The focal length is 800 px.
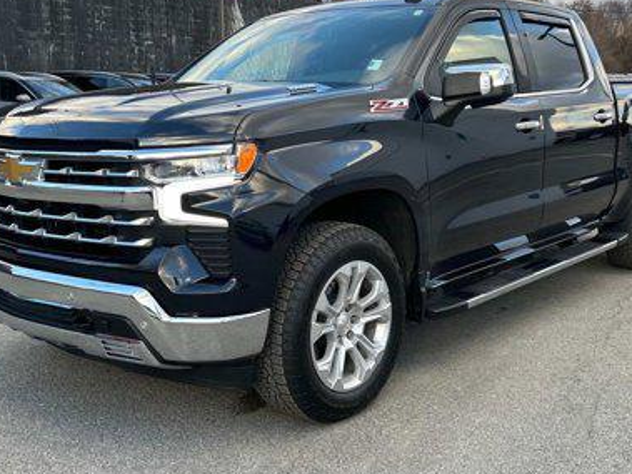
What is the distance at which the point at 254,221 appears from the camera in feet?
10.0

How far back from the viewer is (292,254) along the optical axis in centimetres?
327

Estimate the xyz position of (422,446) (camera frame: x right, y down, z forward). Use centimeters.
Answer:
(45, 88, 338)

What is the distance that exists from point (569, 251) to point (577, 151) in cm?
65

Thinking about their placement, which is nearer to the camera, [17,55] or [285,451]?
[285,451]

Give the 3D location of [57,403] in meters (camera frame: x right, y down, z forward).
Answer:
(-1.23, 0.79, 3.79)

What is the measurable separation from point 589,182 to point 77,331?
140 inches

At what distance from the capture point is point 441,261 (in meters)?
4.00

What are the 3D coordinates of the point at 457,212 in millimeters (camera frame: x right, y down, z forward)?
(718, -124, 4054)

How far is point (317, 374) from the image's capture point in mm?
3356

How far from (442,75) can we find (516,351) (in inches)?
64.7

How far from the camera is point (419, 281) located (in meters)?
3.90

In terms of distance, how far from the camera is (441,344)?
15.3 feet

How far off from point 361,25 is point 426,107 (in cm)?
82

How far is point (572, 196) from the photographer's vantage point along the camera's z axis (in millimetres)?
5106

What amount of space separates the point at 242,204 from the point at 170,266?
0.36 m

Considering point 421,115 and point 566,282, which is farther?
point 566,282

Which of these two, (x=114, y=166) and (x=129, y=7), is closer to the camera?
(x=114, y=166)

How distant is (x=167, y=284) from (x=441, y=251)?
1.55m

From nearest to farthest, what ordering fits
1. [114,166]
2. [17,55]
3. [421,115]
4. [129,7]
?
[114,166], [421,115], [17,55], [129,7]

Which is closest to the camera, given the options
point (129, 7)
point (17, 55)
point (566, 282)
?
point (566, 282)

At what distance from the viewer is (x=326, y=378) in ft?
11.3

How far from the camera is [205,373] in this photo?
3.12 meters
